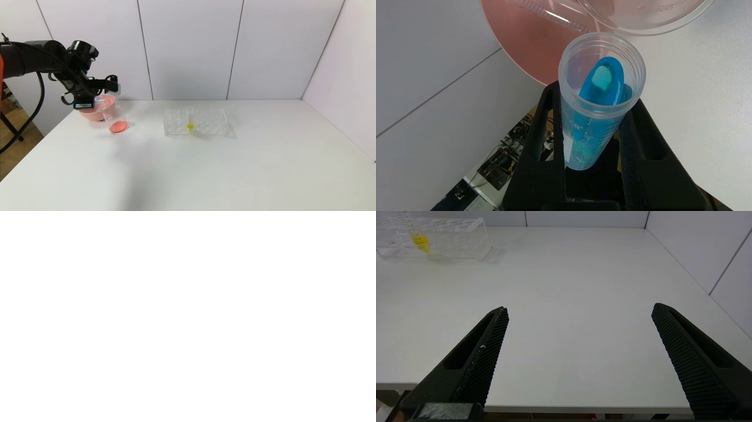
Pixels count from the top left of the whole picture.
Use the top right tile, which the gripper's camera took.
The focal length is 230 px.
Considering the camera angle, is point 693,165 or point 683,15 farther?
point 693,165

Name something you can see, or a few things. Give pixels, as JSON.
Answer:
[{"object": "clear graduated tube", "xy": [546, 4]}]

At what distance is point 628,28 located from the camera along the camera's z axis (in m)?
0.124

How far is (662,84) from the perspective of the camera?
0.273 m

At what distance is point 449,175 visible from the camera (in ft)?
1.865

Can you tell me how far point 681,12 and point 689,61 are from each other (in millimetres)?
141

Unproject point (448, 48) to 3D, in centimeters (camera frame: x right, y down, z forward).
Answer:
(-16.6, -8.3, 33.5)

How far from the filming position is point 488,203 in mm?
2793

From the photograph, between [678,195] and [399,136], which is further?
[399,136]

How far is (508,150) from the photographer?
2919mm

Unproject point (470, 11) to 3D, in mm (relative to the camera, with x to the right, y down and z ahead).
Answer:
(-133, -134, 328)

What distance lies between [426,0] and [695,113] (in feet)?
1.110

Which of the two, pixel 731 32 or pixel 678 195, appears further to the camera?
pixel 731 32

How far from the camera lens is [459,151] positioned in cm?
54.2

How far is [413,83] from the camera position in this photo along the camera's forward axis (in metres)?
0.322

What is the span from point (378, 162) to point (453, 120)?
0.128 m

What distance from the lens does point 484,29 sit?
374 millimetres

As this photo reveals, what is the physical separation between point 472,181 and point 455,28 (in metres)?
2.756
